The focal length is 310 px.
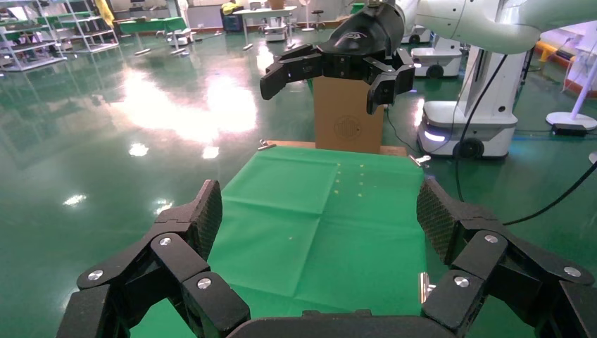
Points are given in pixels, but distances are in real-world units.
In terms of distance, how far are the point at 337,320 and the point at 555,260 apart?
7.6cm

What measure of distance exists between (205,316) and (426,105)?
2.842m

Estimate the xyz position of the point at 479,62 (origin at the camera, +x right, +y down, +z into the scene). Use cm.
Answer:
(126.5, -77.7, 213.7)

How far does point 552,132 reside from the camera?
278.4 centimetres

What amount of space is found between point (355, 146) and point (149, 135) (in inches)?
84.82

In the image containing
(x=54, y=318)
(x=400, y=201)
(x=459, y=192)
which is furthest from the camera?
(x=459, y=192)

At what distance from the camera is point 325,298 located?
636 mm

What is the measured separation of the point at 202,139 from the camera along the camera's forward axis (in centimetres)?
299.2

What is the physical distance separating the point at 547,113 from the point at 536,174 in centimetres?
139.8

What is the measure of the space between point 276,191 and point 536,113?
3.416 m

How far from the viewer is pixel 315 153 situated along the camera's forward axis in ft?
3.804

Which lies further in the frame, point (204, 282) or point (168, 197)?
point (168, 197)

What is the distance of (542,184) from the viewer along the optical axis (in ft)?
6.968

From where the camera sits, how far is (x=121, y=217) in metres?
2.092

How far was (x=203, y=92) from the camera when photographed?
4036 millimetres

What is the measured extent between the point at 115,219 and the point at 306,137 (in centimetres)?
172.9

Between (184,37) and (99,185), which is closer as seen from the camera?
(99,185)

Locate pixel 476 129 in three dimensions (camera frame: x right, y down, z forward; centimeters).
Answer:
(134.4, -32.5, 231.3)

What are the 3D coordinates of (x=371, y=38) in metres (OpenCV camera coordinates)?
(0.083, -0.155, 0.352)

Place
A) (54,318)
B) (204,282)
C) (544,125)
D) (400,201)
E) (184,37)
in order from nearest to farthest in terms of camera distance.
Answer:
(204,282)
(400,201)
(54,318)
(544,125)
(184,37)

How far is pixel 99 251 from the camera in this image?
1846 millimetres

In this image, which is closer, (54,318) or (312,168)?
(312,168)

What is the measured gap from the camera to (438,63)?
4.386 m
